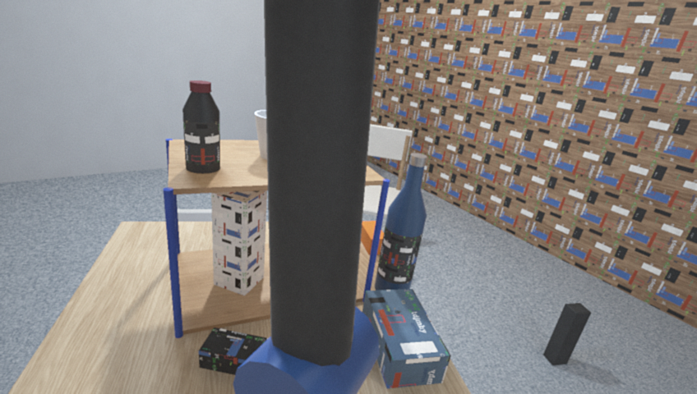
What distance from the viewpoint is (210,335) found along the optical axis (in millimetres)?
581

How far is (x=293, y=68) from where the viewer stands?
249 millimetres

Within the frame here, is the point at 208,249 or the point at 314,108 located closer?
the point at 314,108

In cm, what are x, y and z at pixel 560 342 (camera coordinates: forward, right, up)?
(175.6, 99.6, -68.6)

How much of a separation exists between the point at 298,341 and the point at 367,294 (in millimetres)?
366

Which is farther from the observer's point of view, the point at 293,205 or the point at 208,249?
the point at 208,249

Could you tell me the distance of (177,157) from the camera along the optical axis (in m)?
0.633

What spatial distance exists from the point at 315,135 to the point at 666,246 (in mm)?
2826

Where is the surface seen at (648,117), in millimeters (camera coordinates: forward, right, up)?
(2250, 1811, 478)

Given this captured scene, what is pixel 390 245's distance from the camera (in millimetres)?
732

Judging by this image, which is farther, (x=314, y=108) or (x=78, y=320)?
(x=78, y=320)

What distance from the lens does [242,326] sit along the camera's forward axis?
0.655 metres

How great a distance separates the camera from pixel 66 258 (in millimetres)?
2104

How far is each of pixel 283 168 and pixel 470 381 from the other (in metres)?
1.720

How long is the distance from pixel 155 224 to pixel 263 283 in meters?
0.373

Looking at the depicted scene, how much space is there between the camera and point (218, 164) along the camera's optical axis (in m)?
0.594

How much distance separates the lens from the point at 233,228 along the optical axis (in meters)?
0.665
